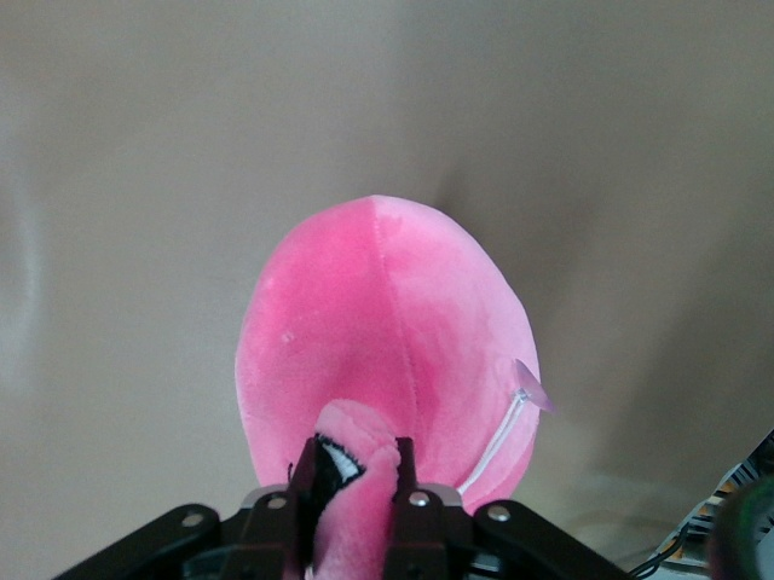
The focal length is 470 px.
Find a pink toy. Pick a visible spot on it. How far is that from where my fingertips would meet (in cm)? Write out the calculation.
Where the fingertips would meet: at (359, 462), depth ≈ 16.4 cm
Pink toy: at (385, 329), depth ≈ 17.5 cm
Forward = object depth − fingertip depth = 17.5 − 16.4 = 1.1 cm
Right of the fingertips ≈ 0.9 cm
Down from the fingertips ≈ -4.6 cm
Total distance = √(forward² + right² + down²) = √(1.1² + 0.9² + (-4.6)²) = 4.8 cm
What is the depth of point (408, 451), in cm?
14.7
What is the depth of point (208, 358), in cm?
63.7
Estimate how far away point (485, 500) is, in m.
0.177
